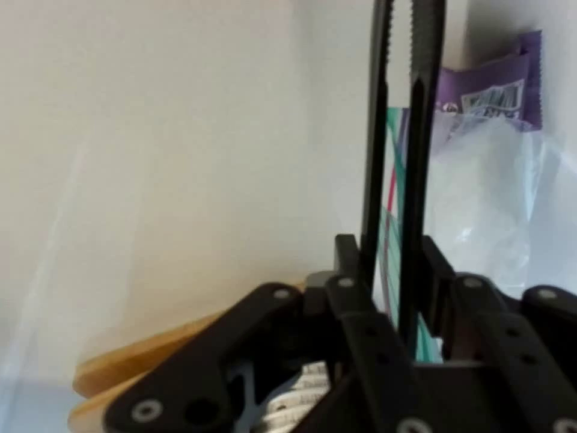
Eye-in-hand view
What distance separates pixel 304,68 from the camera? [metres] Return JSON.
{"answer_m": 0.204}
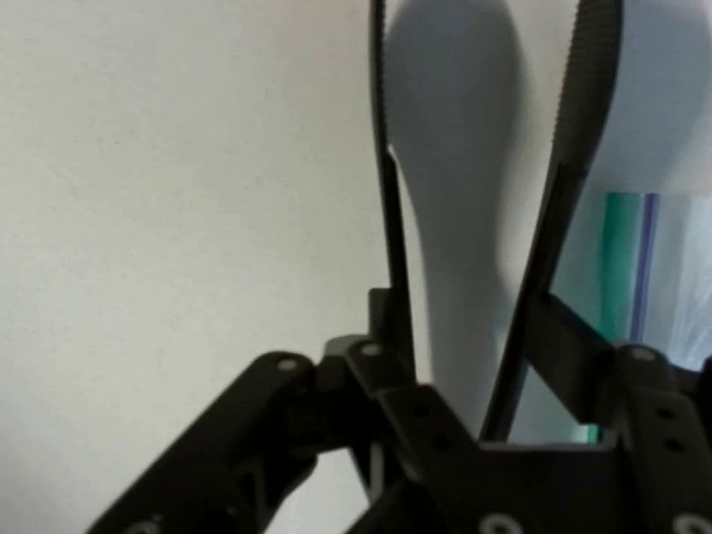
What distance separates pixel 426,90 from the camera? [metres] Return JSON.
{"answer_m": 0.168}
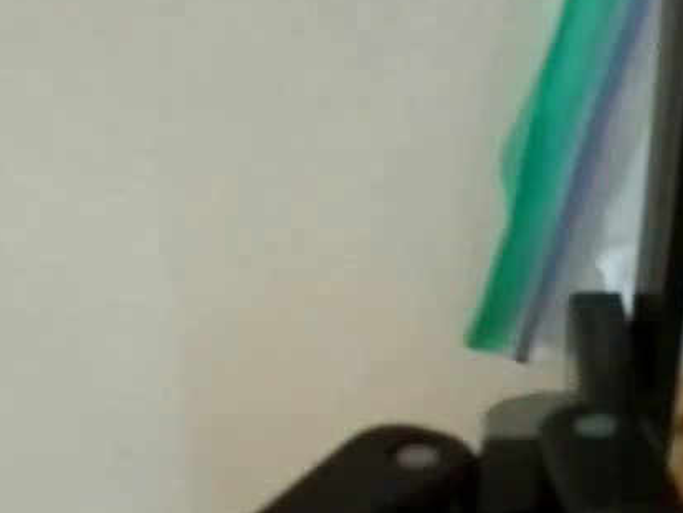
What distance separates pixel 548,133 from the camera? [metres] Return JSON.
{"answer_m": 0.238}
